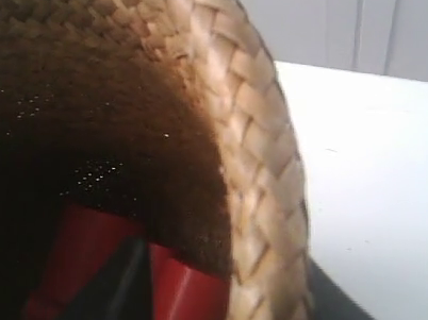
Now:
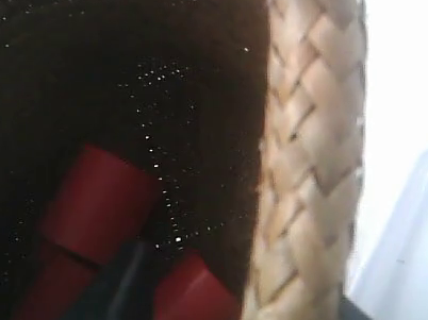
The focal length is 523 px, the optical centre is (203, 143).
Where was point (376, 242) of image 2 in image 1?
out of view
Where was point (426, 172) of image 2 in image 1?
out of view
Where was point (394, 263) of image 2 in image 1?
out of view
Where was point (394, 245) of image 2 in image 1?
out of view
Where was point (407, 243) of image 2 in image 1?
out of view
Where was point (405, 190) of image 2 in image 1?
out of view
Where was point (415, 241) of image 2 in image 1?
out of view
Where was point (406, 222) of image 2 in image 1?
out of view
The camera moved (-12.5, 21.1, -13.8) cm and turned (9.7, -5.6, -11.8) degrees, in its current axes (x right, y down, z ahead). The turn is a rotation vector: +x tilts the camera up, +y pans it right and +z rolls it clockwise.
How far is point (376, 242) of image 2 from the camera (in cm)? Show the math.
Same point in image 1: out of view, so can't triangulate
Depth ≈ 37.5 cm
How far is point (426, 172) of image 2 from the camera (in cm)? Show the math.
Same point in image 1: out of view, so can't triangulate
Depth ≈ 40.7 cm
